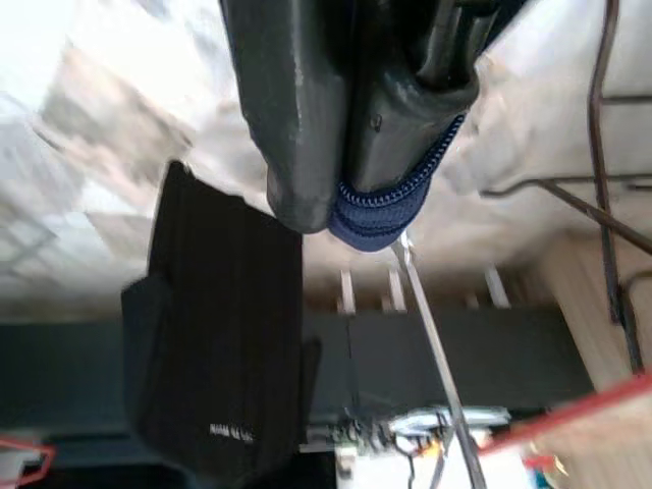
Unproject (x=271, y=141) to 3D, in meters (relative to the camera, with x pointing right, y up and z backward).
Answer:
(-0.008, 0.014, -0.060)

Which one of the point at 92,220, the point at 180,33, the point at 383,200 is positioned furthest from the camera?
the point at 92,220

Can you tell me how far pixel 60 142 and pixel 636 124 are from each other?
1.34 meters

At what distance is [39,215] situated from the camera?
1.13 meters

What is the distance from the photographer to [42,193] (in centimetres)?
106.9

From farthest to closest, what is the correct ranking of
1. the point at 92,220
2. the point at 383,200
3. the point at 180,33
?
the point at 92,220
the point at 180,33
the point at 383,200

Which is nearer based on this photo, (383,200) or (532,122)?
(383,200)

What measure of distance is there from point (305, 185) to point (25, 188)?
1262mm

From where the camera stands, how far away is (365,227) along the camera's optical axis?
0.261 ft

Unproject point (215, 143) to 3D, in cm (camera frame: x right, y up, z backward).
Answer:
(-26.6, 22.5, -98.3)

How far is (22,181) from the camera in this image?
3.420 feet

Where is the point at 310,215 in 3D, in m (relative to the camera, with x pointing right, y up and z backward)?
(-0.003, 0.004, -0.077)

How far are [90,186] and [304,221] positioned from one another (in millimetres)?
1162

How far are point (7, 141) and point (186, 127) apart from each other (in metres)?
0.42

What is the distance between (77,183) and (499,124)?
1.04 meters

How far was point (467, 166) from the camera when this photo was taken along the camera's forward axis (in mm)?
1024

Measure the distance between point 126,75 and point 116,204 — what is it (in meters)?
0.38

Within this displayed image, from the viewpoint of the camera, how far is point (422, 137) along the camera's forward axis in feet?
0.19

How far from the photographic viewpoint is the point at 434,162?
67mm

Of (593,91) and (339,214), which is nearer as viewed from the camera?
(339,214)

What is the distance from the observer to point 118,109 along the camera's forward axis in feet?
3.01

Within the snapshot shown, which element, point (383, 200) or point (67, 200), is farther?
point (67, 200)

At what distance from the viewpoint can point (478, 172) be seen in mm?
1038
